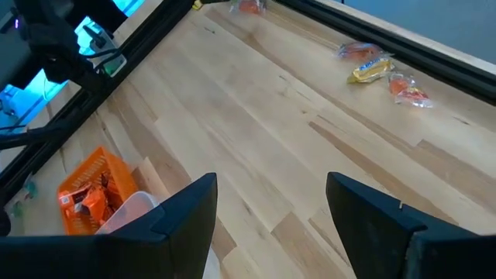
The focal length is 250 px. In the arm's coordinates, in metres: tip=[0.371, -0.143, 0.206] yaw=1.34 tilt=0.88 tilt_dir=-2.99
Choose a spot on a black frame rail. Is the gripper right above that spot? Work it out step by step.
Black frame rail: pixel (446, 69)
Spot straight below the gripper: (341, 229)
Offset right in the image ~ 0.144 m
Offset up in the image ~ 0.166 m
Image right, in the arm's axes = (cos(yaw), sin(yaw)) = (cos(1.34), sin(1.34)) = (0.229, 0.973)
Image up, in the arm's axes = (-sin(yaw), cos(yaw)) = (-0.973, 0.229)
Move = offset right * image right + offset up * image up = 0.144 * (0.229, 0.973) + 0.166 * (-0.973, 0.229) = (-0.129, 0.178) m
Target = tip + move = (0.371, -0.143) + (-0.129, 0.178) = (0.242, 0.035) m
Length of the move = sqrt((-0.129)**2 + 0.178**2) = 0.220 m
Lined up (within 0.02 m)? 0.220 >= 0.02, so no
